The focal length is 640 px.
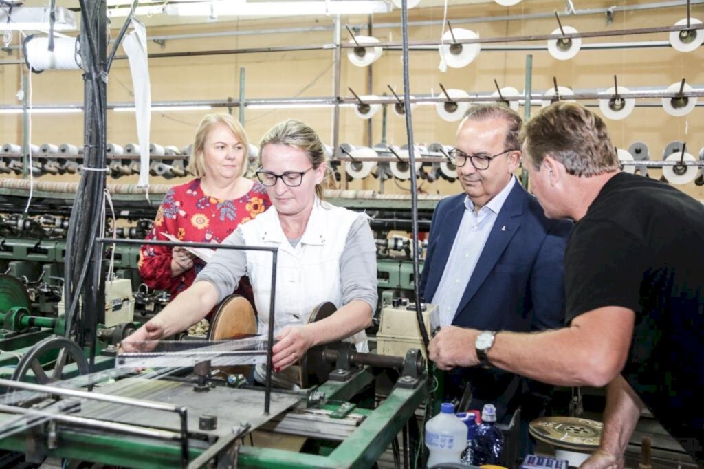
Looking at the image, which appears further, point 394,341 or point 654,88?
point 654,88

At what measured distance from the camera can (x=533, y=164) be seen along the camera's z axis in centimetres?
146

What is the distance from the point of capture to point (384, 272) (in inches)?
156

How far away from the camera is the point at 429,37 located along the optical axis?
7.71 metres

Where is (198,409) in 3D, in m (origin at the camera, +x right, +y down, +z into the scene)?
(-0.27, 0.30, 1.11)

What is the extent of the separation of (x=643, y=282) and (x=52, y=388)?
1026mm

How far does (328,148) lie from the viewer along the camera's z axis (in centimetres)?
557

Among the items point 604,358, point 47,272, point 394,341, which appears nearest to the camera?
point 604,358

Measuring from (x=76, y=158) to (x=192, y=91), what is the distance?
324 centimetres

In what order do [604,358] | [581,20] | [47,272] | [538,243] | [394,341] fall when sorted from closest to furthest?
[604,358], [394,341], [538,243], [47,272], [581,20]

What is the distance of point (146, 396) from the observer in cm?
117

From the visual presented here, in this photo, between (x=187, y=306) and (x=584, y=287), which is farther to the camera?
(x=187, y=306)

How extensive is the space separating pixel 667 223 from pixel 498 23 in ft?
22.5

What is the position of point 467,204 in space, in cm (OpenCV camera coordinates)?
(39, -10, 216)

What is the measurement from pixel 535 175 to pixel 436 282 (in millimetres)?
731

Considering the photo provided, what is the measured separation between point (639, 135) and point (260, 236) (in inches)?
244

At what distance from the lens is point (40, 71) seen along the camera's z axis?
1.79m

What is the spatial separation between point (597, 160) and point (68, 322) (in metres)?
1.25

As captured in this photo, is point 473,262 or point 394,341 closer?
point 394,341

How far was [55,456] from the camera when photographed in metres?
1.04

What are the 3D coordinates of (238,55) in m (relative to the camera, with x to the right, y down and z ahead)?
(-1.53, -2.43, 8.72)

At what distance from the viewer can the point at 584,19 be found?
710cm

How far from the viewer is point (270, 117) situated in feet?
28.3
